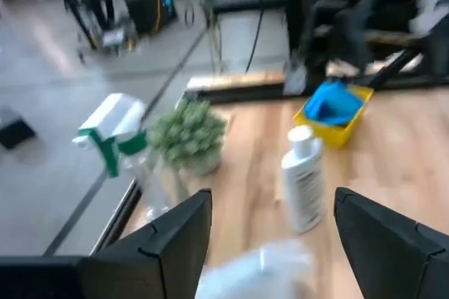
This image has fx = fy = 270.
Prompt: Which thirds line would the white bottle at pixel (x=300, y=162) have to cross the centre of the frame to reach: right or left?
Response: Left

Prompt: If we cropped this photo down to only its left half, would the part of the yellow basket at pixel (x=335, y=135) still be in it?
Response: No

